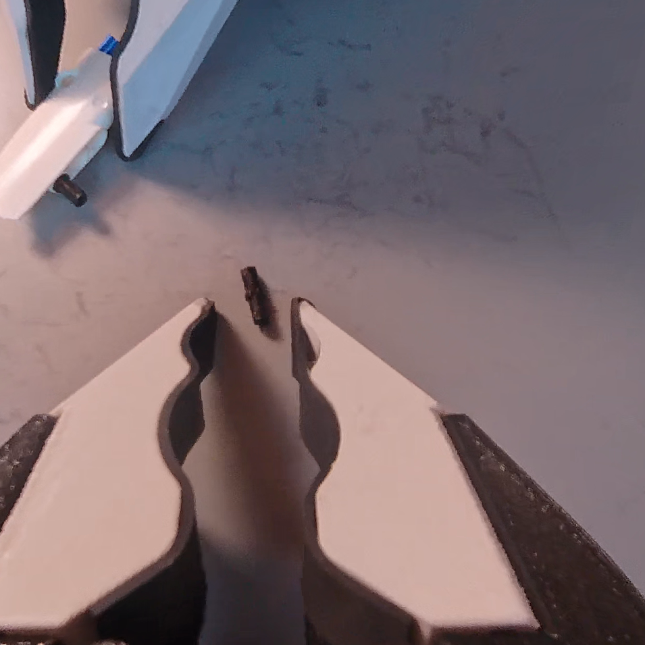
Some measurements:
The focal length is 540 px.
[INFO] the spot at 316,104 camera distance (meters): 0.177
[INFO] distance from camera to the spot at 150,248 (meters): 0.156
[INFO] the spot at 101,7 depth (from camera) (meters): 0.176
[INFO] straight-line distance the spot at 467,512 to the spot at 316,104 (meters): 0.138
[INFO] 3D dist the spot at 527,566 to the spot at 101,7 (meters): 0.195
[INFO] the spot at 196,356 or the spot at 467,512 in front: spot at 467,512
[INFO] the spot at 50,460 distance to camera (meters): 0.080
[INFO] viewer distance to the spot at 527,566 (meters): 0.071
